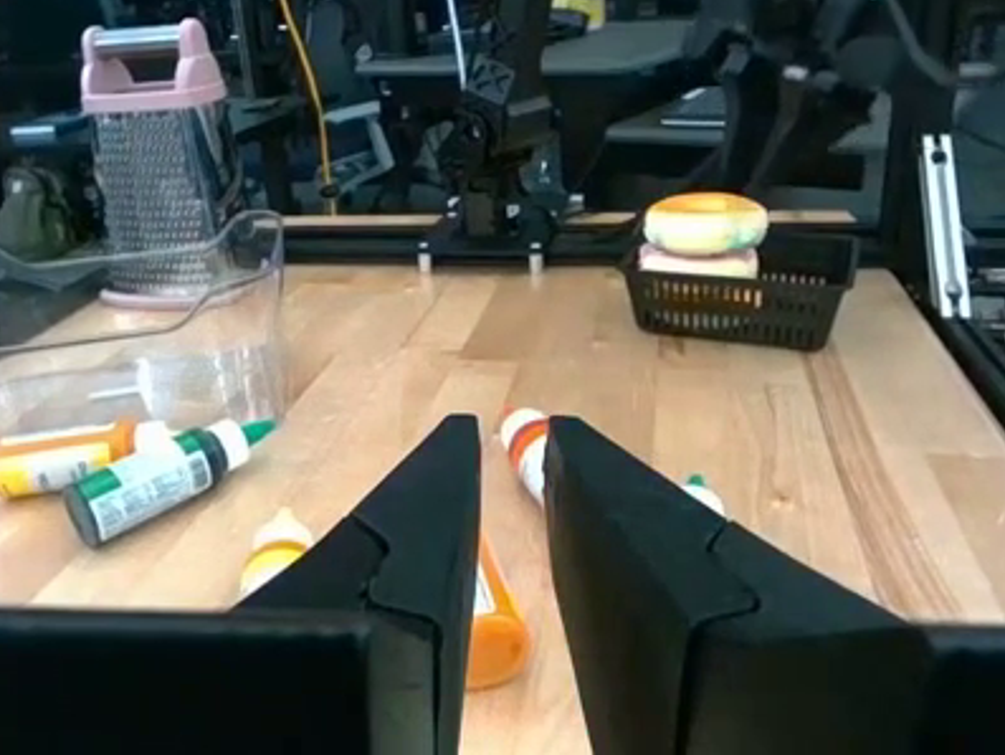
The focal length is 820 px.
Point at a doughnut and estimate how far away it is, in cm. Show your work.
Pixel: (707, 221)
Opposite edges: (646, 224), (765, 224)
Apparent size = 765 - 646 = 119 px
Physical size: about 7.9 cm
Depth = focal length * physical size / apparent size = 820 * 7.9 / 119 = 54.4 cm
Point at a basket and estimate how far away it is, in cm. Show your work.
Pixel: (773, 310)
Opposite edges: (625, 278), (842, 295)
Apparent size = sqrt((842 - 625)^2 + (295 - 278)^2) = 218 px
Physical size: about 14.2 cm
Depth = focal length * physical size / apparent size = 820 * 14.2 / 218 = 53.4 cm
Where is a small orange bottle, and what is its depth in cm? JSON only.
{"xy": [499, 639], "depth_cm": 31.0}
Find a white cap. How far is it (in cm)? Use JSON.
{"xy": [279, 530], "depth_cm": 37.2}
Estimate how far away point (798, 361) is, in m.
0.55
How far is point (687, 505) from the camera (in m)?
0.08
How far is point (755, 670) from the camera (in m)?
0.05
